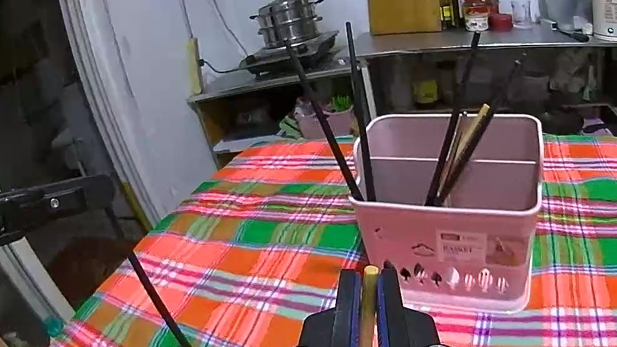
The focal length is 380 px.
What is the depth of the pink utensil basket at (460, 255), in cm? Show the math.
Physical size ~ 13.7 cm
Edge pixels: (351, 203), (537, 215)
Size in the image = sqrt((537 - 351)**2 + (215 - 203)**2) = 186 px
Distance from the camera = focal length * physical size / size in the image = 380 * 13.7 / 186 = 28.0 cm
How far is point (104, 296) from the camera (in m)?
0.388
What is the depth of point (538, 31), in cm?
123.2
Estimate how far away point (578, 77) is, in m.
1.380
